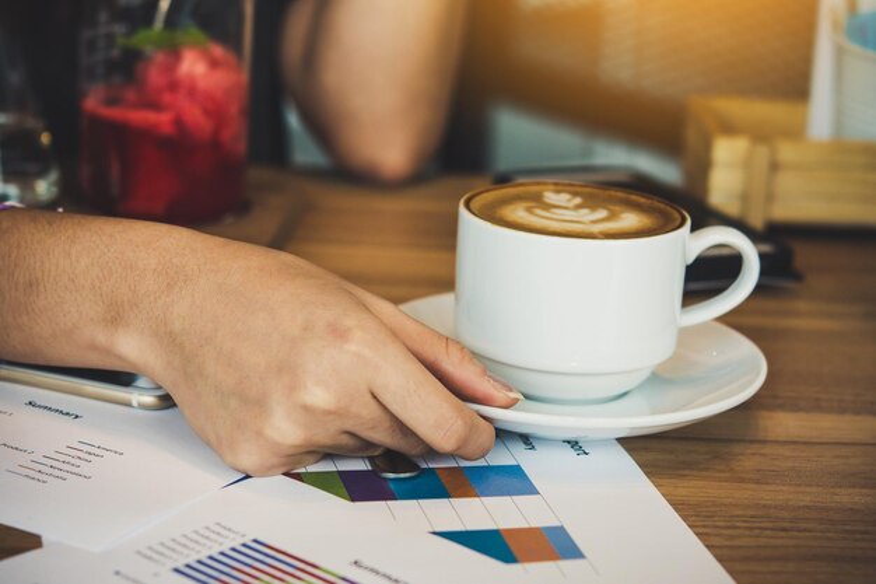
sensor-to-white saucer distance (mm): 625
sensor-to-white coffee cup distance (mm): 599
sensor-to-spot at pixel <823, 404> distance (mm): 675
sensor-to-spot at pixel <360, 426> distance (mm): 578
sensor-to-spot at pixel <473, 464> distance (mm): 606
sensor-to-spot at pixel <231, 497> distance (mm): 572
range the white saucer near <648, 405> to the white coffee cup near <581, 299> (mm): 57
